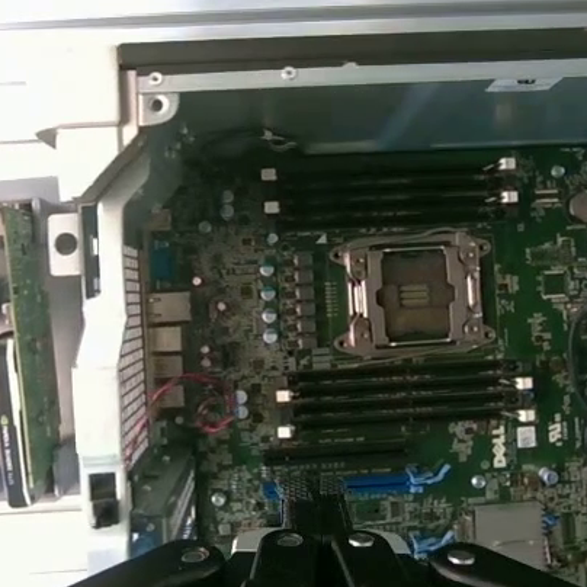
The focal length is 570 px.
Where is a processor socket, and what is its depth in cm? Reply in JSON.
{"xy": [416, 285], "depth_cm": 35.9}
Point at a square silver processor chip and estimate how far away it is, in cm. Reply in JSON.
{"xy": [509, 529], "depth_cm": 35.3}
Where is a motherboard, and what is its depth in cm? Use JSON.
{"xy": [358, 316], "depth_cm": 35.6}
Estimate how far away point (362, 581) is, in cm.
9.1
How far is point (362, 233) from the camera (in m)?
0.36
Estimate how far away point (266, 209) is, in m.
0.34
